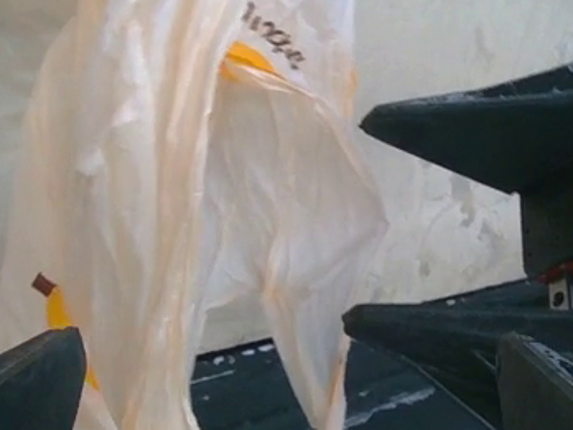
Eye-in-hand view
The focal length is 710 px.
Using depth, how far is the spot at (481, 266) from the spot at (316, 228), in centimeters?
30.6
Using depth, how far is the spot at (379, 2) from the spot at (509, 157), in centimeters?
23.3
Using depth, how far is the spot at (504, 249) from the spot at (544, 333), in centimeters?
40.6
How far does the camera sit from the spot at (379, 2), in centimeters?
46.0
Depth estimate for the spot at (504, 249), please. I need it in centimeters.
58.4
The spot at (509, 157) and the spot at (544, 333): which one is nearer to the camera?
spot at (544, 333)
